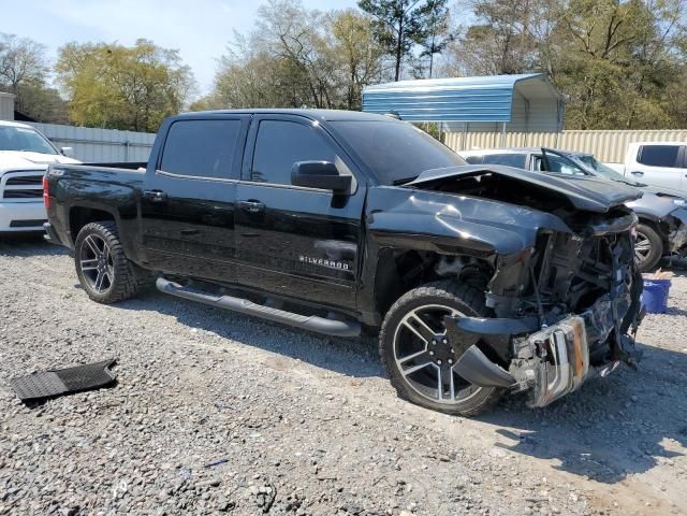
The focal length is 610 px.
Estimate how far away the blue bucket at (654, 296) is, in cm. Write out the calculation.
Opposite edges: (655, 278), (655, 314)
Actual size ~ 36.3 cm
Size in pixels = 314 - 278 = 36 px
Depth = focal length * actual size / size in pixels = 610 * 36.3 / 36 = 615.1 cm
